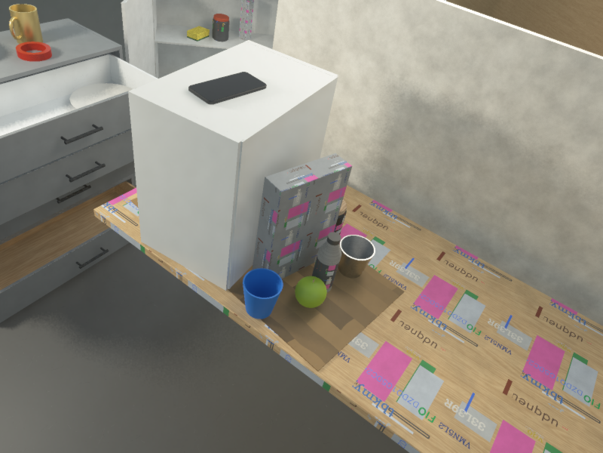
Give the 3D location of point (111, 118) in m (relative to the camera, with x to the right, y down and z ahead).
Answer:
(-0.619, -0.351, 1.537)

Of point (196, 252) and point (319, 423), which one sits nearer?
point (196, 252)

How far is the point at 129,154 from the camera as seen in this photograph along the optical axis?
5.580ft

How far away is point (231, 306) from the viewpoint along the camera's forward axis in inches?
41.86

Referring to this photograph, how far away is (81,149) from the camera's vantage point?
4.986 feet

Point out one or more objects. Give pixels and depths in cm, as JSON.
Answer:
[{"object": "phone", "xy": [227, 87], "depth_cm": 95.9}, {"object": "cup", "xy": [356, 251], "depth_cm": 121.0}]

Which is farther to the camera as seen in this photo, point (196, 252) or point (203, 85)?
point (196, 252)

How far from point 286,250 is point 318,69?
435 mm

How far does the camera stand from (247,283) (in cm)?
103.8

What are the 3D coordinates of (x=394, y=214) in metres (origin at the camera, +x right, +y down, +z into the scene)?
(0.280, -0.035, 1.414)

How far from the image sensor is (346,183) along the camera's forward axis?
1.068 meters

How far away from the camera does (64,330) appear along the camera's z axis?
1691 millimetres

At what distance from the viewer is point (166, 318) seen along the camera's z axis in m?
1.798

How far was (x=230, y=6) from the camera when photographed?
2496 millimetres

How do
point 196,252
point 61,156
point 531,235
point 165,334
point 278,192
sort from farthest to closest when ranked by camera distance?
point 165,334
point 61,156
point 531,235
point 196,252
point 278,192

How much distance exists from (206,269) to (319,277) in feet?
0.860

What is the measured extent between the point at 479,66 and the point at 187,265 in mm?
870

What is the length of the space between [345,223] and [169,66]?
5.930 feet
